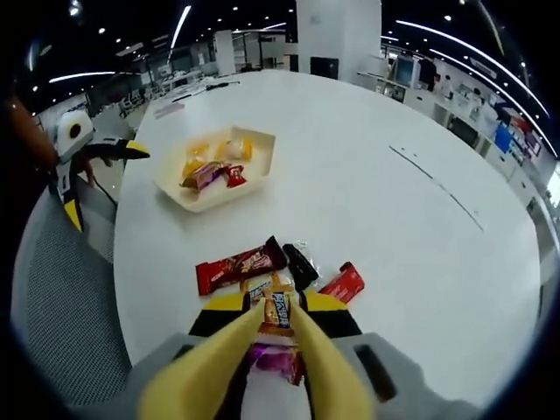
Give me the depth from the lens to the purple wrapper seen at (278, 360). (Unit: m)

0.116 m

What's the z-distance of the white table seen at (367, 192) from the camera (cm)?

25.8 cm

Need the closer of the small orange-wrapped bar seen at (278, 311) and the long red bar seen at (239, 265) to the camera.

The small orange-wrapped bar

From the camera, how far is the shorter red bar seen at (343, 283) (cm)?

16.0 cm

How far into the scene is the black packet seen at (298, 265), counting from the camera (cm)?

18.0 cm

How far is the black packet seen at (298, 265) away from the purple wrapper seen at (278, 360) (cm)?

9.6 cm

